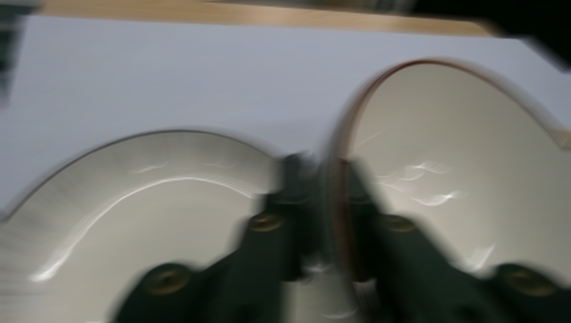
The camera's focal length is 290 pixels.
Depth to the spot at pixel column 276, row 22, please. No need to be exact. 0.42 meters
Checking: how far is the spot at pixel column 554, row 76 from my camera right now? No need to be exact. 0.50 meters
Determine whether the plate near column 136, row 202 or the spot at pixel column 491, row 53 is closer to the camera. the plate near column 136, row 202
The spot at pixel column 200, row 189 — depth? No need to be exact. 0.20 meters
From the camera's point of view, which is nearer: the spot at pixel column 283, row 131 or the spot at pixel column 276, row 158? the spot at pixel column 276, row 158
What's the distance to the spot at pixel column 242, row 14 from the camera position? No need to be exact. 0.41 meters
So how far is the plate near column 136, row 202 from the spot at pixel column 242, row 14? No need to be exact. 0.32 meters
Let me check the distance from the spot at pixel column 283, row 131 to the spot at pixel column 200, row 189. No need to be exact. 0.10 meters
